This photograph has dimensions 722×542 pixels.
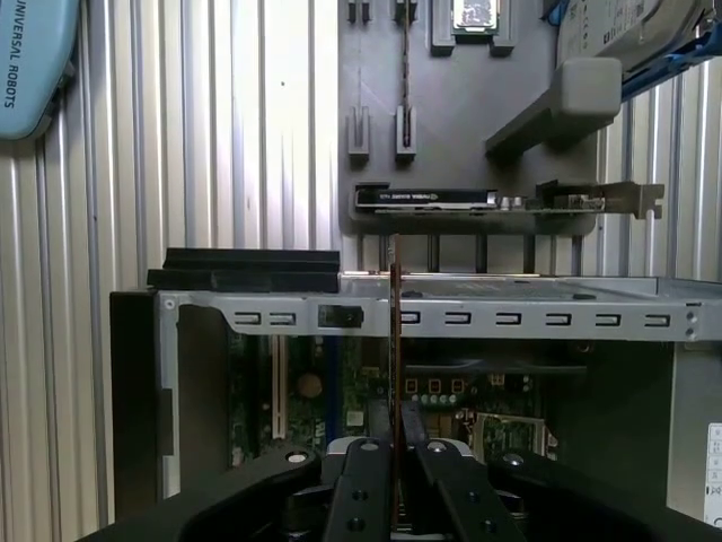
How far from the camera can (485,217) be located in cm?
35.7

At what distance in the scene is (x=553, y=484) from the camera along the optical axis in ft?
0.309

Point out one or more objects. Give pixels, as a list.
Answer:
- ram (396, 338)

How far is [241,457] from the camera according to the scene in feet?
1.164

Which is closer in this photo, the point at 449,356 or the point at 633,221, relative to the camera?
the point at 449,356

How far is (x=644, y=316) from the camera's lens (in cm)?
19.4

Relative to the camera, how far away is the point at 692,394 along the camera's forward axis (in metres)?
0.212

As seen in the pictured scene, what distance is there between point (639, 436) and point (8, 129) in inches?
18.05

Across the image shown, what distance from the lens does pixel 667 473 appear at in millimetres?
215

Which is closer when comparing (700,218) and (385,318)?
(385,318)

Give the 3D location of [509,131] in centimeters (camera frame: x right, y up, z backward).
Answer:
(9.9, 9.7, -29.7)

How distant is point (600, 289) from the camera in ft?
0.890

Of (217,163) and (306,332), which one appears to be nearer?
(306,332)

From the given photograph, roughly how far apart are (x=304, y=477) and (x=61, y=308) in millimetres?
349

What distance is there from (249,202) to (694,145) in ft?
1.198

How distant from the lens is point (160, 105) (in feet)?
1.153

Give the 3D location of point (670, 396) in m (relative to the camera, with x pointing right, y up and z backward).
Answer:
(0.149, -0.058, -0.213)

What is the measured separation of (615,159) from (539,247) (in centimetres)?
9.4
